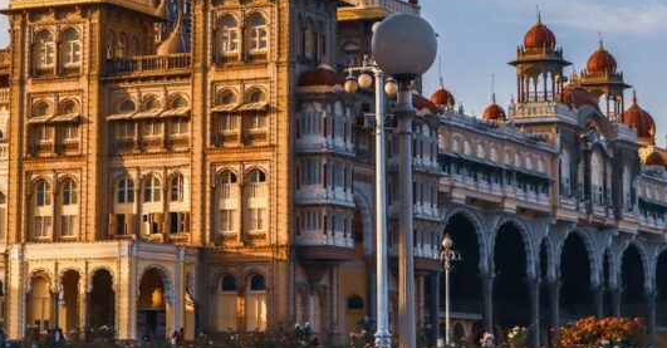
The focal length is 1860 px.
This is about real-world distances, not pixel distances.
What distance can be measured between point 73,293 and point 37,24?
11.1 metres

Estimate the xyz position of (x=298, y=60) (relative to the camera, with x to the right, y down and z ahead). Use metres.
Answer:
(-1.31, -4.21, 69.22)

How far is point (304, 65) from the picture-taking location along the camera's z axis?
69779 millimetres

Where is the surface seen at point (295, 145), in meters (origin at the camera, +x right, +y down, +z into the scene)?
(-1.39, -1.06, 68.45)

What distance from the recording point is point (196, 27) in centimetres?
7062

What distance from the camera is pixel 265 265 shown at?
68.0 meters

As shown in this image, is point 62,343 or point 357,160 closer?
point 62,343

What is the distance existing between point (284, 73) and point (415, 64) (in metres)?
50.6

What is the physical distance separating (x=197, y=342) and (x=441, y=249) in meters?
27.3

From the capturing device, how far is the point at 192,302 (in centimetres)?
6883

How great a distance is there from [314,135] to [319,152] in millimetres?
770

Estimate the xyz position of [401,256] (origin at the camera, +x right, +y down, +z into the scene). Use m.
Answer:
(0.69, 0.84, 18.88)

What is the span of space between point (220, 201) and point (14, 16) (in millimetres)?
12245

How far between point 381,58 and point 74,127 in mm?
56184

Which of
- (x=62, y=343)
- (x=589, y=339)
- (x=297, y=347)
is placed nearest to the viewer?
(x=297, y=347)

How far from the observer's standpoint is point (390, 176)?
73.4m

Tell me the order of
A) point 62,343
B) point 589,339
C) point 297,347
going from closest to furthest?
point 297,347
point 62,343
point 589,339

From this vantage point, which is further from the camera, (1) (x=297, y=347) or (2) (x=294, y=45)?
(2) (x=294, y=45)

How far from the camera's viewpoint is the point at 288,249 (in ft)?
222

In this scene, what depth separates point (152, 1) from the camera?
254 feet

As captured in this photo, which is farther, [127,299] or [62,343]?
[127,299]

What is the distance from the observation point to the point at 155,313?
7111cm

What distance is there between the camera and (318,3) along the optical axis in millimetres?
70987
